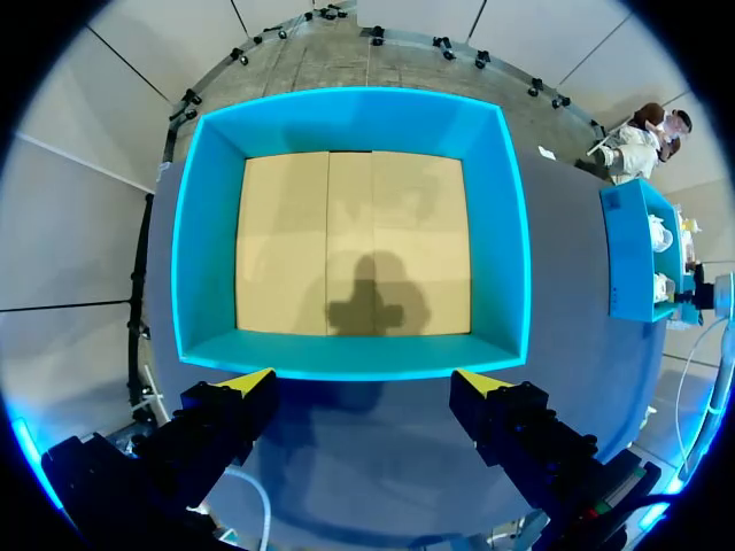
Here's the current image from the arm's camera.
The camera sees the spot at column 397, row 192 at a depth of 34.0 cm.
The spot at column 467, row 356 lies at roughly 23.5 cm from the camera.
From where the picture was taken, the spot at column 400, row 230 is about 34.1 cm away.
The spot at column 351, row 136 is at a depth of 29.8 cm.
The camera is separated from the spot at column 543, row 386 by 34.5 cm.
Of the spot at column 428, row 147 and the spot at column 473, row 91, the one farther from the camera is the spot at column 473, row 91.
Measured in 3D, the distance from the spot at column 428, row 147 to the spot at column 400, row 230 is 13.8 cm.
